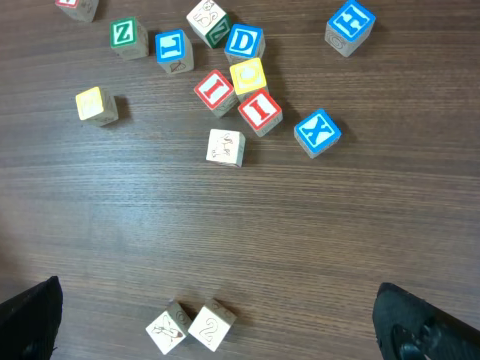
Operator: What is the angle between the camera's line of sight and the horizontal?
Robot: about 79°
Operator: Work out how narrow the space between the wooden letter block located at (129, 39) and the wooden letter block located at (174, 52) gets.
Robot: about 0.022 m
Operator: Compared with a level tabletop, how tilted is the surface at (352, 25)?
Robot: about 0°
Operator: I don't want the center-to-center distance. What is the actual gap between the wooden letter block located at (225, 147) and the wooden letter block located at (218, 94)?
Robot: about 0.017 m
